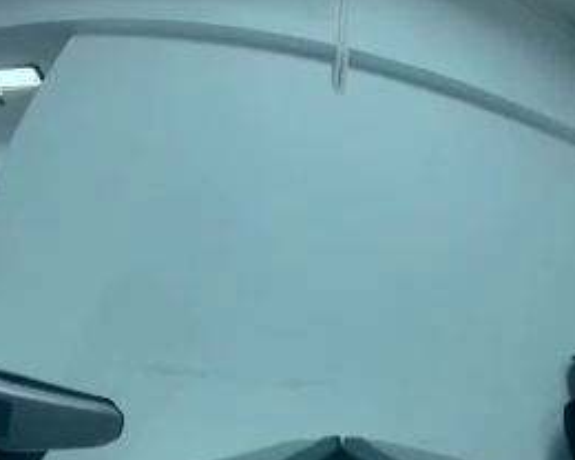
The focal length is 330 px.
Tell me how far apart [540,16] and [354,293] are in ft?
6.914

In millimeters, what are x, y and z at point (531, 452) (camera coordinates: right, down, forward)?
(726, 673, 705)

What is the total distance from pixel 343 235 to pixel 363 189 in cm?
16.9

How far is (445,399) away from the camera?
2.505 ft

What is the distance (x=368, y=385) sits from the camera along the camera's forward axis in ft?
2.521

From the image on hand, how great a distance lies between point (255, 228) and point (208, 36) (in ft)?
2.504

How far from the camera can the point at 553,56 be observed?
1374 mm

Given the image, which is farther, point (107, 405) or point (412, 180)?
point (412, 180)

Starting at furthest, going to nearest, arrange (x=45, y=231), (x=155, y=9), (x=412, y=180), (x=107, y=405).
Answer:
(x=155, y=9)
(x=412, y=180)
(x=45, y=231)
(x=107, y=405)

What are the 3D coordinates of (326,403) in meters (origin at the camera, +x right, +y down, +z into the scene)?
(0.085, 0.425, 0.746)

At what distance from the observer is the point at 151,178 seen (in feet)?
3.071

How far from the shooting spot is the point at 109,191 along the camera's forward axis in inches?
35.85

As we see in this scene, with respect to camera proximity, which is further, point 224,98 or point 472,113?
point 472,113

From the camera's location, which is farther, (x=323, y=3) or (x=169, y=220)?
(x=323, y=3)

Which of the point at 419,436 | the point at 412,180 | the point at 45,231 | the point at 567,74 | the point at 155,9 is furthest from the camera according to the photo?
the point at 567,74

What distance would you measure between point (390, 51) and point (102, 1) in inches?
44.03

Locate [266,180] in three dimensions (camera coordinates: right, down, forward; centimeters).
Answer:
(-6.1, -14.2, 96.4)

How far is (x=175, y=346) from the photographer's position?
77.4cm

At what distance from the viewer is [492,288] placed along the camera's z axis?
2.954 feet

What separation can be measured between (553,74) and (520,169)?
0.740 m

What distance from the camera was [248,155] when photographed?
3.244 feet

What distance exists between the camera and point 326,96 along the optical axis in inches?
43.67

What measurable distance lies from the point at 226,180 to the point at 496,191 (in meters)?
0.913
